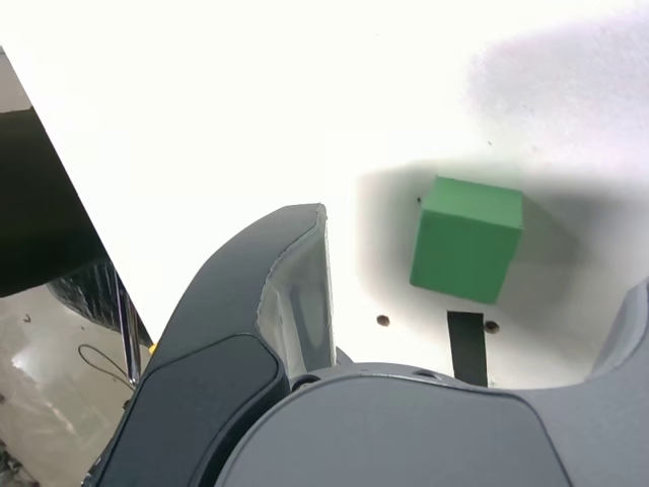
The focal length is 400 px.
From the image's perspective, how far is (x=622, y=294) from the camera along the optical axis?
0.189 m

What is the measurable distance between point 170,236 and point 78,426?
10.048 ft

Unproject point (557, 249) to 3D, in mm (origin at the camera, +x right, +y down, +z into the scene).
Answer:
(114, 2, 190)

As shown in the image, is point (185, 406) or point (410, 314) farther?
point (410, 314)

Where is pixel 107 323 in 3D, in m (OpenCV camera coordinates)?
(-0.526, 0.195, 0.969)

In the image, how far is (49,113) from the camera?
0.279m

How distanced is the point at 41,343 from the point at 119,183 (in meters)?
2.548

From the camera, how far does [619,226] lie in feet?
0.574

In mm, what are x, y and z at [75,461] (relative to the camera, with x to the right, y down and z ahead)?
(-1872, 1652, 2985)

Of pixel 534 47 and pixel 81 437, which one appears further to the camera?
pixel 81 437

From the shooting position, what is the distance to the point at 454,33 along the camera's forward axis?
163 millimetres

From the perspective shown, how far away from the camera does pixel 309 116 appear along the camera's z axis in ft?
0.673

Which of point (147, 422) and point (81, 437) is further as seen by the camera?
point (81, 437)

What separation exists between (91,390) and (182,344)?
272.8 cm

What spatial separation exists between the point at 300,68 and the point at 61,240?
438mm

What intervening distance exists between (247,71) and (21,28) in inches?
6.51

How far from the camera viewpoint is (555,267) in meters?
0.195

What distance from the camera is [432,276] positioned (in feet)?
0.580

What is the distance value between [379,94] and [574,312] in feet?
0.487

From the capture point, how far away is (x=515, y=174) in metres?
0.181

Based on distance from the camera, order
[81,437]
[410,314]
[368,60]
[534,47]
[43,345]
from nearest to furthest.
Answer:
[534,47], [368,60], [410,314], [43,345], [81,437]

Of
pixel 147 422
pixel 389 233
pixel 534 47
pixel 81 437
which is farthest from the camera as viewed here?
pixel 81 437

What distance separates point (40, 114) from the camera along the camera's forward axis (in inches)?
11.11
